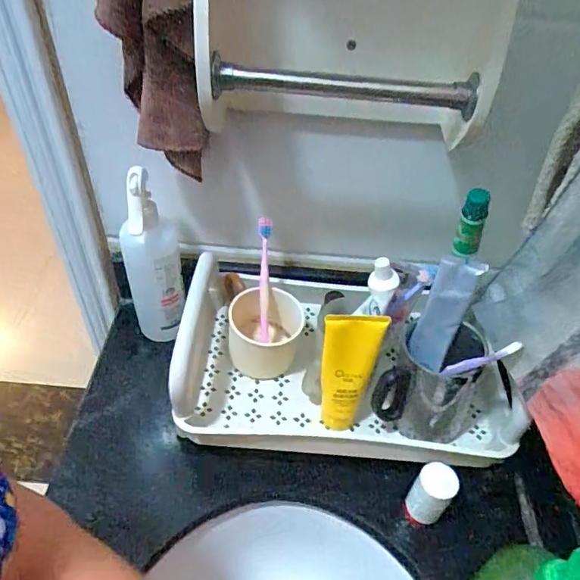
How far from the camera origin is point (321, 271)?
658 millimetres

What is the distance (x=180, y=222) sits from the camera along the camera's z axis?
0.630 metres

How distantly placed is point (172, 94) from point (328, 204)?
251 millimetres

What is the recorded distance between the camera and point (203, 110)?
46.2cm

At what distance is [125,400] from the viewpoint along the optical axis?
605mm

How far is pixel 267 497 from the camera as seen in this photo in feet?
1.819

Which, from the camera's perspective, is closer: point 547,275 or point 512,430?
point 547,275

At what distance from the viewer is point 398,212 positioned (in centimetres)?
65.0

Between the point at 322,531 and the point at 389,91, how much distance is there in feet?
1.486

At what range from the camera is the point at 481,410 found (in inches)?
22.63

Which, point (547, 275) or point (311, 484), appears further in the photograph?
point (311, 484)

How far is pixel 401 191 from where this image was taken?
0.620m

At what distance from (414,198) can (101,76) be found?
0.383 m

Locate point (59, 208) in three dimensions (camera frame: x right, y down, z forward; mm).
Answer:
(-284, -100, 617)

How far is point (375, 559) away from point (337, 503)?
69 mm

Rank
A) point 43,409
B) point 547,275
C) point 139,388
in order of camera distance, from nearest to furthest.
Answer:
point 547,275, point 139,388, point 43,409

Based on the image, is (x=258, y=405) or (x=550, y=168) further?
(x=258, y=405)

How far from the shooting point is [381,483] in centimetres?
54.5

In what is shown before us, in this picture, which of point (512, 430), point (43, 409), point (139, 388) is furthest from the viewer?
point (43, 409)

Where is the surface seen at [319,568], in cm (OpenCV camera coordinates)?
(3.3, 31.1, 56.0)

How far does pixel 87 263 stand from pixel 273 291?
0.270 metres

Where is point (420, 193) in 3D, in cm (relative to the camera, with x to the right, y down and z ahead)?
(16.2, -12.0, 62.2)

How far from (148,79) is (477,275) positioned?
361 mm
